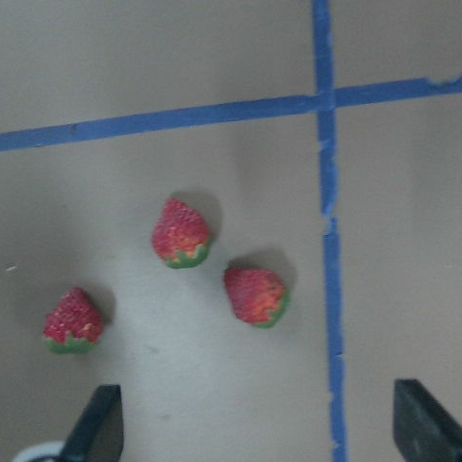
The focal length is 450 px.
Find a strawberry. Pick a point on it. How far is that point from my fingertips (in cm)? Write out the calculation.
Where the fingertips would meet: at (254, 393), depth ≈ 16.0 cm
Strawberry: at (72, 327), depth ≈ 24.9 cm
Ahead = object depth - fingertip depth = 24.9 - 16.0 = 8.9 cm
Right of the fingertips ≈ -9.5 cm
Down from the fingertips ≈ -0.5 cm
Total distance = √(ahead² + right² + down²) = √(8.9² + (-9.5)² + (-0.5)²) = 13.0 cm
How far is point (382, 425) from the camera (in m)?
0.278
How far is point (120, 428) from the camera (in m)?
0.145
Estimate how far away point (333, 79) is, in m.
0.238
